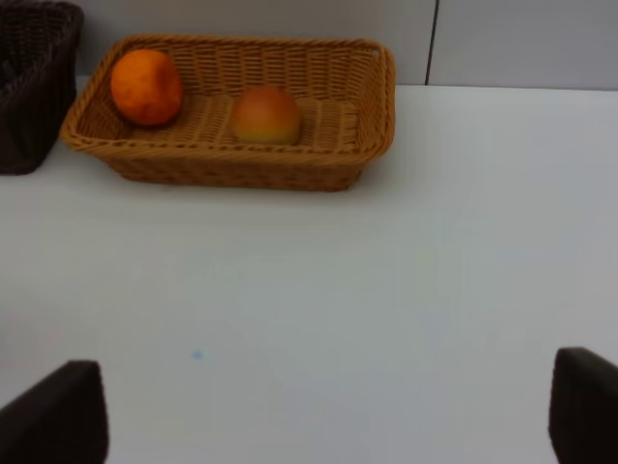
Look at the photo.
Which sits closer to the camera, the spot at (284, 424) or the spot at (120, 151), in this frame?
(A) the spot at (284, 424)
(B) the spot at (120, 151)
(A) the spot at (284, 424)
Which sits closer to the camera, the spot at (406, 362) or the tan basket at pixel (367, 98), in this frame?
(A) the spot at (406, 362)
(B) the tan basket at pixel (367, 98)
(A) the spot at (406, 362)
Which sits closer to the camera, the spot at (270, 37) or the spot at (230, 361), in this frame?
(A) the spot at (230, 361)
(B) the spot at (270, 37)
(A) the spot at (230, 361)
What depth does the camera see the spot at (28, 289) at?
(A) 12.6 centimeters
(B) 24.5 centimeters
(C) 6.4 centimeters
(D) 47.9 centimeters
(D) 47.9 centimeters
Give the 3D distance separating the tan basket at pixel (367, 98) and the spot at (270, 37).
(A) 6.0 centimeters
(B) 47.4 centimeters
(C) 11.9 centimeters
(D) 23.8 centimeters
(C) 11.9 centimeters
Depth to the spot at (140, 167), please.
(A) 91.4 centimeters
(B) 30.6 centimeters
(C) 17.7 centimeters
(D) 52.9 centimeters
(D) 52.9 centimeters
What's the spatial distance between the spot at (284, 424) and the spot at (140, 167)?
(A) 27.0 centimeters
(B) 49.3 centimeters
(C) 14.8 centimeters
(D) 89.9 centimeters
(A) 27.0 centimeters
